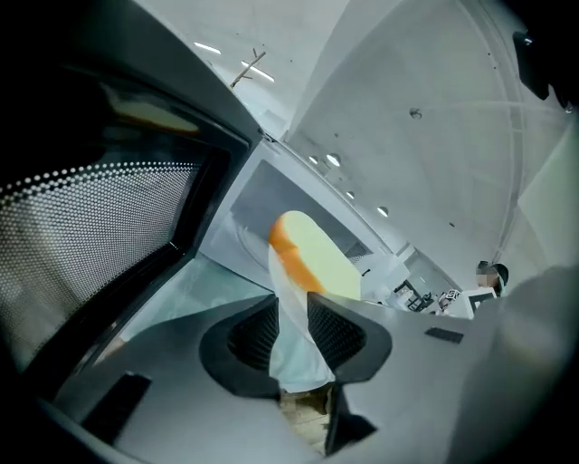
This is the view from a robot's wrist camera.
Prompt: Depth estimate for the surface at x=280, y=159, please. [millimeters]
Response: 181 millimeters

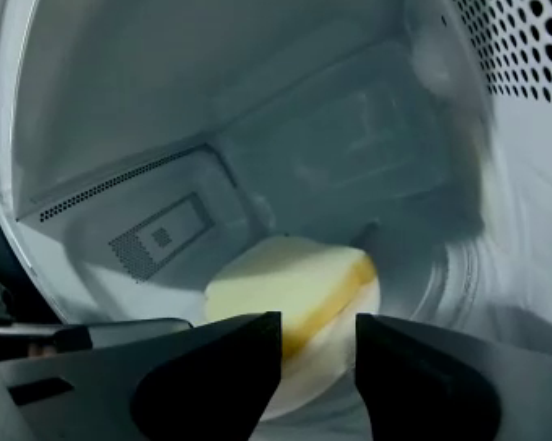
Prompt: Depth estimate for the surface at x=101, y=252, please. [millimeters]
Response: 231 millimeters

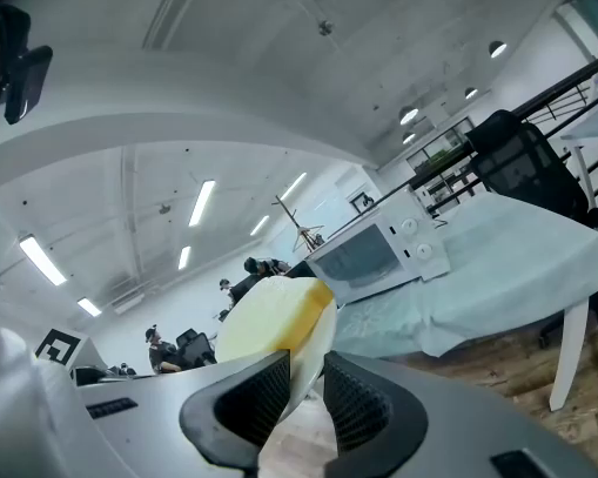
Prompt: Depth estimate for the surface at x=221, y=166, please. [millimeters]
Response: 3355 millimeters

